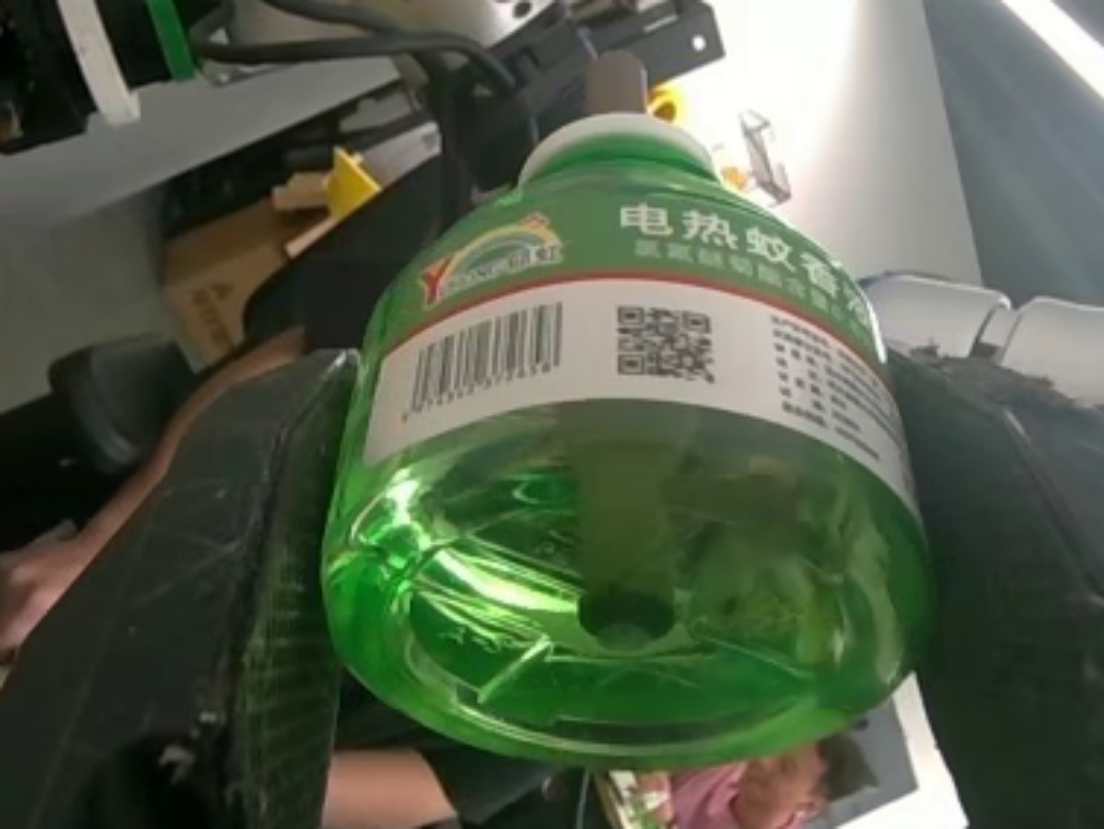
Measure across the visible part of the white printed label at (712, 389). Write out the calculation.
True size ~ 3.6 cm
Endpoints: (383, 358), (894, 407)
Apparent size = sqrt((894 - 383)**2 + (407 - 358)**2) = 513 px
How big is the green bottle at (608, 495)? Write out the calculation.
True size ~ 5.4 cm
Endpoints: (536, 149), (666, 766)
Apparent size = sqrt((666 - 536)**2 + (766 - 149)**2) = 631 px
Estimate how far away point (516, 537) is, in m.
0.076
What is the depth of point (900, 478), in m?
0.075
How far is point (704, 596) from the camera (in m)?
0.077
